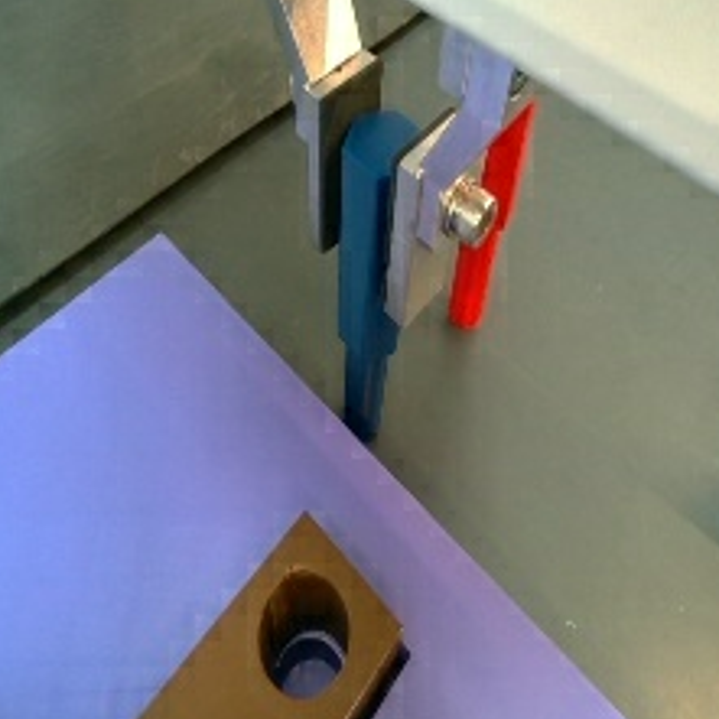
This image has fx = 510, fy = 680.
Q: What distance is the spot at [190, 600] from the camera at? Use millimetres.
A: 117 millimetres.
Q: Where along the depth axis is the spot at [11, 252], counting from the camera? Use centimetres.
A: 22.6 centimetres.
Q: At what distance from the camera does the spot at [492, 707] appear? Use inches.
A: 4.3 inches.
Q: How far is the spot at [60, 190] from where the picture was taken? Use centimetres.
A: 23.7 centimetres.
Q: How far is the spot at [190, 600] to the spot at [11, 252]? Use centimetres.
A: 18.0 centimetres.
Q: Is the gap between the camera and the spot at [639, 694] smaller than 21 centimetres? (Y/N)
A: Y.
